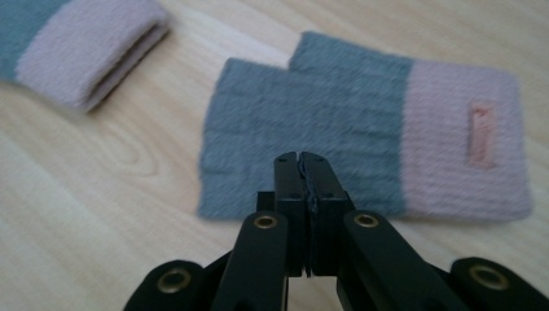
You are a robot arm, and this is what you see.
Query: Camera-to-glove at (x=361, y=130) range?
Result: 15 cm
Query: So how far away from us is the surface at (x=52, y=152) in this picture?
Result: 16 cm
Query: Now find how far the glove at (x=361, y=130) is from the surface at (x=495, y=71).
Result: 9 cm
